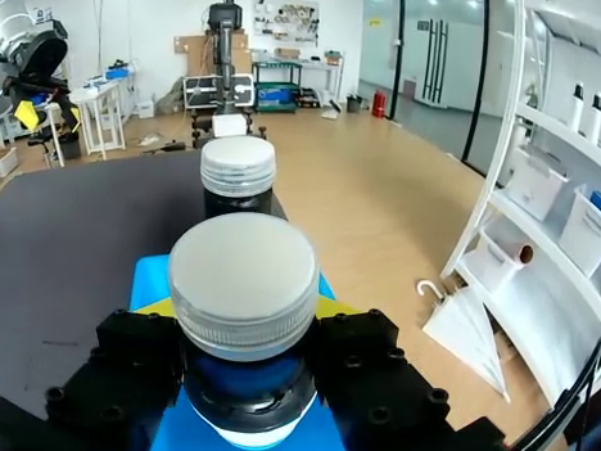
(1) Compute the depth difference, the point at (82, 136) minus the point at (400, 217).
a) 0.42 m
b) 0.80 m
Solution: a
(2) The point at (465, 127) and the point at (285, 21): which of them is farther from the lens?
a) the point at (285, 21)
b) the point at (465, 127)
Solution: a
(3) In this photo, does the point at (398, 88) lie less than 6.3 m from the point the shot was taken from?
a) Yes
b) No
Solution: a
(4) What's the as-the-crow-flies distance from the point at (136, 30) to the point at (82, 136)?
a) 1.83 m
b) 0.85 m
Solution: a
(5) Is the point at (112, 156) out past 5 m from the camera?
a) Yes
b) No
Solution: b
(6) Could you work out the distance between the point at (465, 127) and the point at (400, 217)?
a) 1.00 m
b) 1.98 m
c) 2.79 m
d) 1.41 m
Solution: b
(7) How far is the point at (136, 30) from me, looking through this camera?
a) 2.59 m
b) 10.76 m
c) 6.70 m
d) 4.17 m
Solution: a
